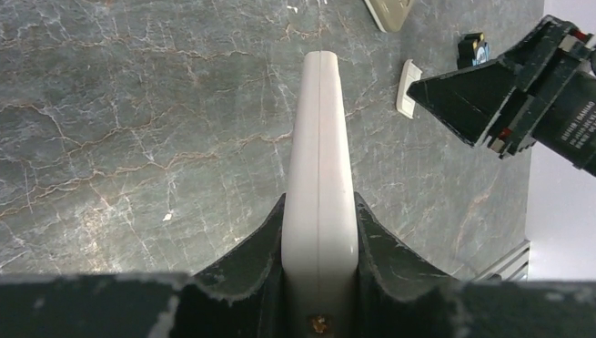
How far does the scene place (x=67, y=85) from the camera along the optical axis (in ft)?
0.563

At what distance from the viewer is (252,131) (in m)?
0.243

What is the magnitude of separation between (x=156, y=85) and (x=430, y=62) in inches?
11.56

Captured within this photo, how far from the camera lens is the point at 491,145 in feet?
0.907

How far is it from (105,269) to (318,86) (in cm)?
13.4

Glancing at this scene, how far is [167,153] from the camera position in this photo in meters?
0.207

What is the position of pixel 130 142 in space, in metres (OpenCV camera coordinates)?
(-0.079, -0.013, 0.193)

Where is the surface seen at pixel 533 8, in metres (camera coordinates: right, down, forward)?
(0.409, -0.278, 0.637)

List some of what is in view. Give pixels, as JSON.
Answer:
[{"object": "white remote", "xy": [402, 98]}]

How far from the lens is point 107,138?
0.186 metres

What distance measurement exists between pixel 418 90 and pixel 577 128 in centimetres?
11.8

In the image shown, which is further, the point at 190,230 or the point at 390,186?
the point at 390,186

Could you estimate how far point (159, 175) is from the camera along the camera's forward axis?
20.5 cm

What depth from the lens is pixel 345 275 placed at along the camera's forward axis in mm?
83

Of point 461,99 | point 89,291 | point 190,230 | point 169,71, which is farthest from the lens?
point 461,99

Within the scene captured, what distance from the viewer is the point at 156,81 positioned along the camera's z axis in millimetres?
198

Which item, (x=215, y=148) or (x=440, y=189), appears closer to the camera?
(x=215, y=148)

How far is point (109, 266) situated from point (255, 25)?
0.498 ft
